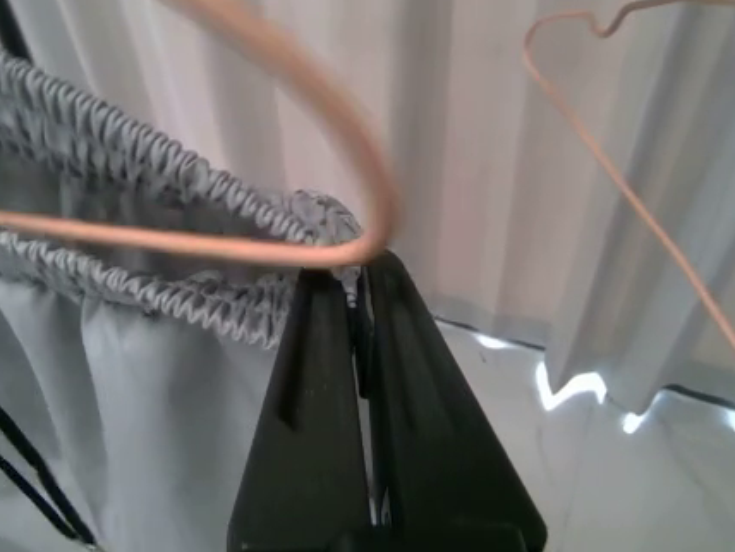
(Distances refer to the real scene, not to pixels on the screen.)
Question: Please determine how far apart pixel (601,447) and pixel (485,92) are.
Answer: About 0.77 m.

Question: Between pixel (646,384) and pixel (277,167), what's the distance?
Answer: About 0.95 m.

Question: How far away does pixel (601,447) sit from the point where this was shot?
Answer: About 1.23 m.

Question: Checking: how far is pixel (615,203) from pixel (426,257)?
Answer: About 0.43 m.

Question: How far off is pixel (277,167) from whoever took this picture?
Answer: About 1.38 m.

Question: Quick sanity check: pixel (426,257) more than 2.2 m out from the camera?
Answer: Nope.

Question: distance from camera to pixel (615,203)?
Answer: About 1.06 m.

